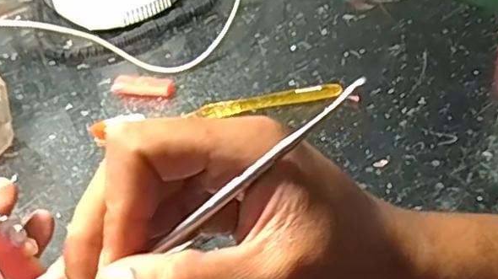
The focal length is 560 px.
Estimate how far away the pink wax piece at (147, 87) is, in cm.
45.8
